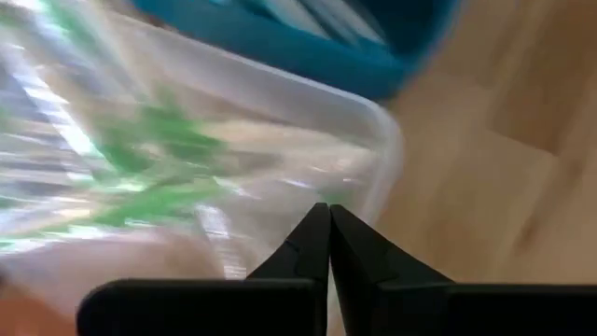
Question: is the point at (471, 212) closer than 13 inches to the camera
Answer yes or no.
Answer: Yes

Question: Does the point at (408, 98) lie beyond 12 inches of the camera? Answer yes or no.
Answer: No

Question: How far are the point at (422, 172) and the point at (559, 259) from each other? No need to be exact.
Answer: Just about 3 inches.

